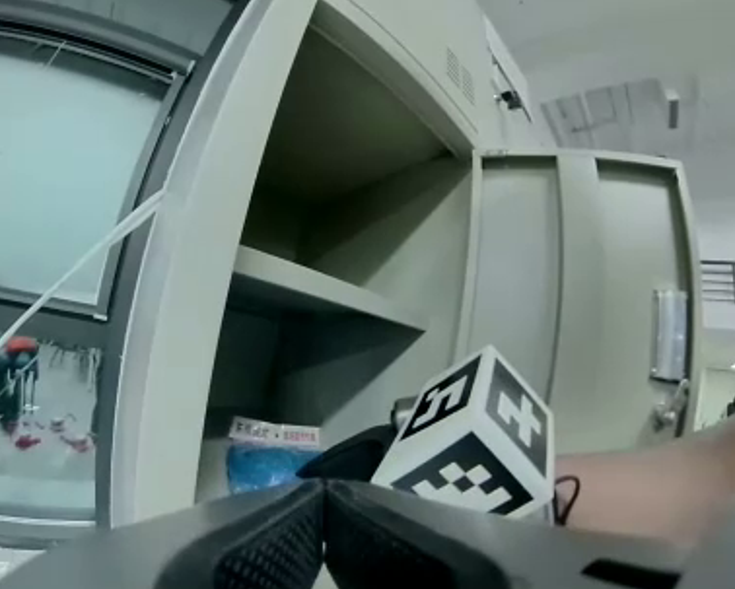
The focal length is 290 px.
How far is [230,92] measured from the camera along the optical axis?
13.7cm

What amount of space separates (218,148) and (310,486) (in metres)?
0.161

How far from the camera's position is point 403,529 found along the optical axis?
0.208ft

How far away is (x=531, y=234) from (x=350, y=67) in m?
0.253

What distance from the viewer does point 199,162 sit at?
128 millimetres

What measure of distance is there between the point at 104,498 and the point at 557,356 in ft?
3.404

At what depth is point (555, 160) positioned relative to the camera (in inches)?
12.47

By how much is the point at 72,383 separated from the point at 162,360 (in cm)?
87.5

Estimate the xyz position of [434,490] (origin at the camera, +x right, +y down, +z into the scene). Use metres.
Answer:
(0.035, 0.093, 0.122)

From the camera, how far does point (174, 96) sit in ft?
2.296

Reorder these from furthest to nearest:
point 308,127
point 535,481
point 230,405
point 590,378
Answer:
1. point 230,405
2. point 308,127
3. point 590,378
4. point 535,481

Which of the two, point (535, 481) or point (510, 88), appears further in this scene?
point (510, 88)

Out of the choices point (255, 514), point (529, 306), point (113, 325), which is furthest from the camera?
point (113, 325)

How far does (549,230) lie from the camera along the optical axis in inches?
12.08

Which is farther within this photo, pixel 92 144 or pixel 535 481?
pixel 92 144

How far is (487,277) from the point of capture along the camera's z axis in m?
0.326

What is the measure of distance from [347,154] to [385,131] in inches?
3.42

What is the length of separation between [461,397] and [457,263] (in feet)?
0.800

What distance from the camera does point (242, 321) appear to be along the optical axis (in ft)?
1.804

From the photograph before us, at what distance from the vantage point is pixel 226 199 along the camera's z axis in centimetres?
13.4

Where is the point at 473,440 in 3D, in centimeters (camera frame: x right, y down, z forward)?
(4.7, 6.1, 11.5)

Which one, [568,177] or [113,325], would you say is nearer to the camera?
[568,177]

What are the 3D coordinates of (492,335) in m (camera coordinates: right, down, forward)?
(0.135, 0.041, 0.307)
